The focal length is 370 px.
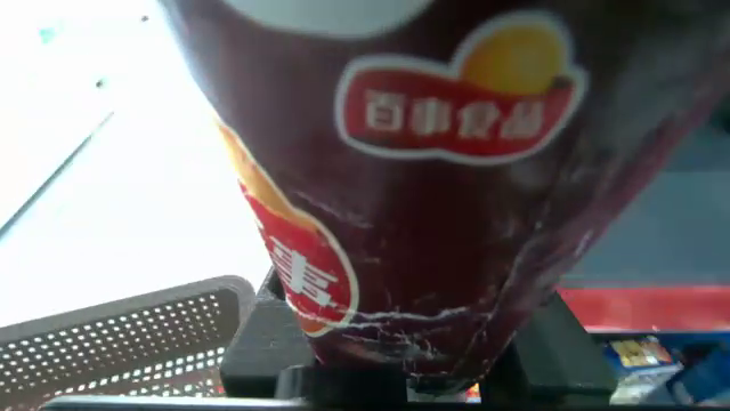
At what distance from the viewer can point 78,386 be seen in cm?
39.2

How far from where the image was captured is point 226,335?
0.406 m

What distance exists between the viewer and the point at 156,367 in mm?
403
